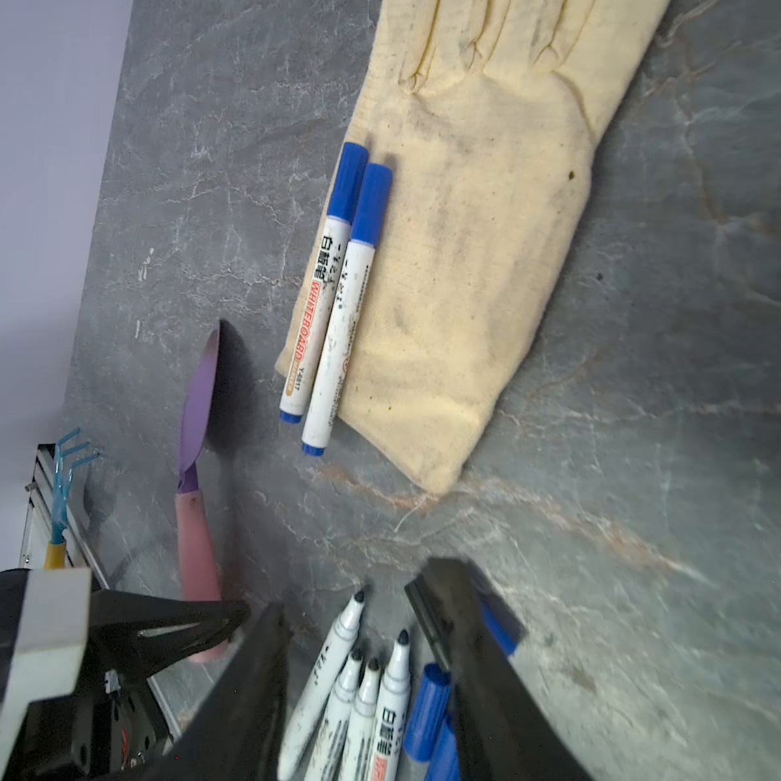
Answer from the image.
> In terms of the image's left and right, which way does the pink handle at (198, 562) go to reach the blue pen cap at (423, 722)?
Right
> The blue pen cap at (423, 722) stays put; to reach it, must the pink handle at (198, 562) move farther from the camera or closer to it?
Closer
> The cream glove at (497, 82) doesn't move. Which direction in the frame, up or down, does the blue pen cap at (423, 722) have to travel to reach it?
Up
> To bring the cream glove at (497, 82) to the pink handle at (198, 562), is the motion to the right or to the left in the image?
Left
